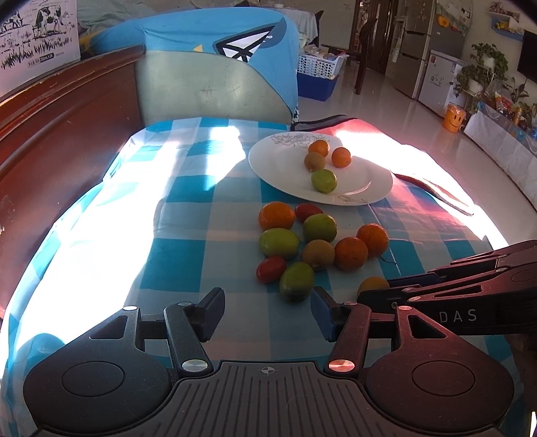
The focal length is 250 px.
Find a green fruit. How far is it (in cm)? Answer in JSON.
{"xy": [278, 241], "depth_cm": 21.5}
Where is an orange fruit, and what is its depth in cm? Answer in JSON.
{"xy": [277, 214], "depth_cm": 23.4}
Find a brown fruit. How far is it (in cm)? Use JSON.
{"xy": [314, 161], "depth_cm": 31.6}
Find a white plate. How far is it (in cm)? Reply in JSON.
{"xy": [277, 158], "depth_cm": 34.6}
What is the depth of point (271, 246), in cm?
21.4
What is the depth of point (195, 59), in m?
0.366
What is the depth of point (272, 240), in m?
0.215
